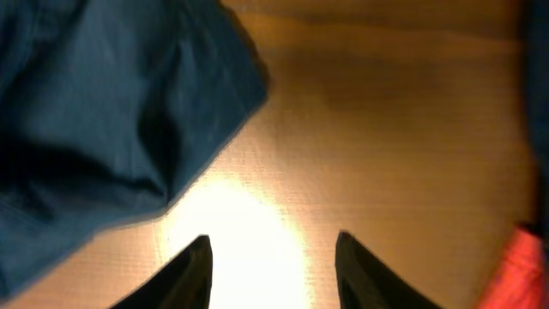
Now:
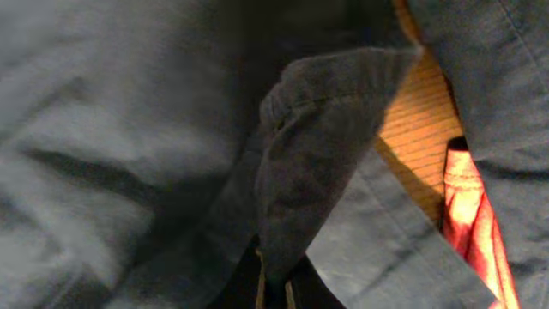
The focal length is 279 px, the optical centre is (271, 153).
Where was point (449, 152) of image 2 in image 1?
[516, 230]
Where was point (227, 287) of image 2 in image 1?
on the gripper
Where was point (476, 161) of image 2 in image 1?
[542, 247]
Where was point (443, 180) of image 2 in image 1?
[500, 253]
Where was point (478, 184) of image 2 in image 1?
[535, 267]
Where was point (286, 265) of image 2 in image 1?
on the gripper
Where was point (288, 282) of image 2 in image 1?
on the gripper
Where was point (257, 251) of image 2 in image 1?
on the gripper
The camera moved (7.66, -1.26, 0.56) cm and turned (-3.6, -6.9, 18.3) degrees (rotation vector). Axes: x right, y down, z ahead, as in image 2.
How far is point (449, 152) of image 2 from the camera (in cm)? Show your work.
In image 1: (516, 230)
Lens distortion: small
Corrected for the turn = (516, 230) rotated by (3.6, 6.9, -18.3) degrees = (592, 125)
Shift in x = 592 - 449 = 143 px
Pixels from centre = 592 - 271 = 321 px
Depth = (focal length * move right - pixels from centre * move ahead) / shift = (279 * 7.66 - 321 * 0.56) / 143 = (2137.14 - 179.76) / 143 = 1957.38 / 143 = 13.7 cm
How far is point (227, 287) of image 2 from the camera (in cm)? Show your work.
In image 1: it moves with the camera, so can't triangulate
Estimated depth ~ 6.2 cm
